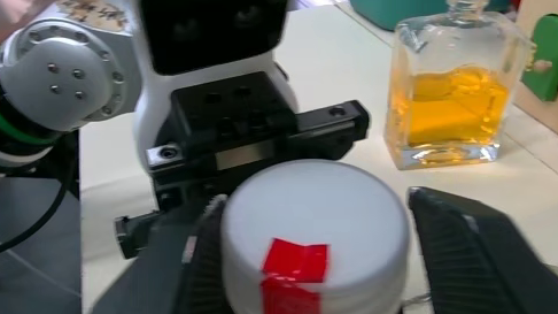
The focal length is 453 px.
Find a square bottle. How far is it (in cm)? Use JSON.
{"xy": [452, 86], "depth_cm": 34.9}
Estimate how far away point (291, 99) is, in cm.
14.8
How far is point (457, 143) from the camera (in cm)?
38.0
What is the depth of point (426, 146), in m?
0.382
